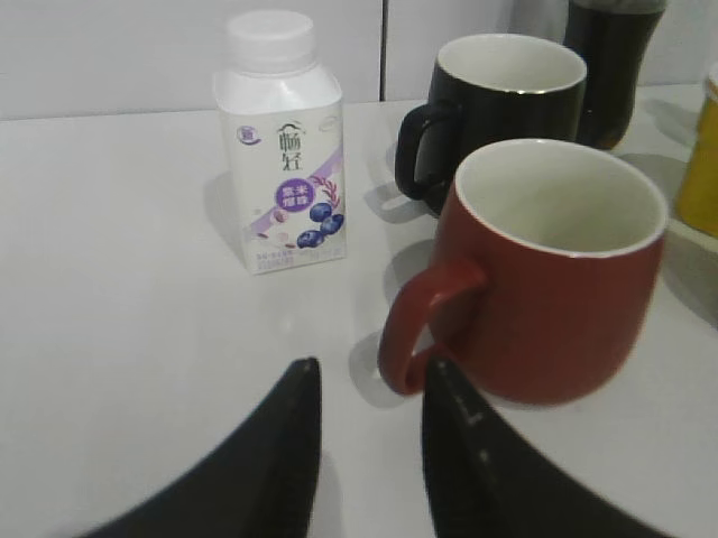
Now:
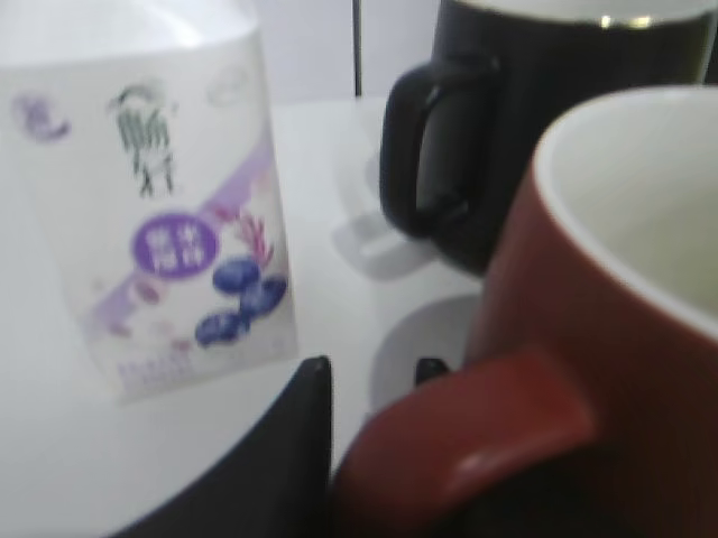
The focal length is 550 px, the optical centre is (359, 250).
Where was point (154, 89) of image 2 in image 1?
[296, 125]
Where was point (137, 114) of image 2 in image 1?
[288, 135]
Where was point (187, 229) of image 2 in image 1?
[301, 187]
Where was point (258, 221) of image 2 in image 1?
[334, 184]
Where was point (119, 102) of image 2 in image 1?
[281, 129]
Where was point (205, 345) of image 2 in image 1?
[301, 247]
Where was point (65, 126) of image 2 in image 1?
[258, 139]
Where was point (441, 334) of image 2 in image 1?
[424, 253]
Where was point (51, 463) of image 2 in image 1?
[226, 298]
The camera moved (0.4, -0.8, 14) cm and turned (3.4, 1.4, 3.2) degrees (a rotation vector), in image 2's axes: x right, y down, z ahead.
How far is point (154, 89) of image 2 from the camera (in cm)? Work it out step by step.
In image 1: (296, 125)
Lens distortion: small
With the camera's turn undone = (296, 125) rotated by (-3.4, -1.4, -3.2) degrees = (277, 163)
Shift in x = 277 - 154 = 123 px
Pixels from centre = 277 - 359 = -82 px
Depth = (focal length × move right - pixels from centre × move ahead) / shift = (550 × 0.4 - (-82) × 14) / 123 = (220 - (-1148)) / 123 = 1368 / 123 = 11.1 cm
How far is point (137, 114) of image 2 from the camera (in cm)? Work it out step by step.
In image 1: (288, 135)
Lens distortion: small
With the camera's turn undone = (288, 135) rotated by (-3.4, -1.4, -3.2) degrees = (270, 173)
Shift in x = 270 - 137 = 133 px
Pixels from centre = 270 - 359 = -89 px
Depth = (focal length × move right - pixels from centre × move ahead) / shift = (550 × 0.4 - (-89) × 14) / 133 = (220 - (-1246)) / 133 = 1466 / 133 = 11.0 cm
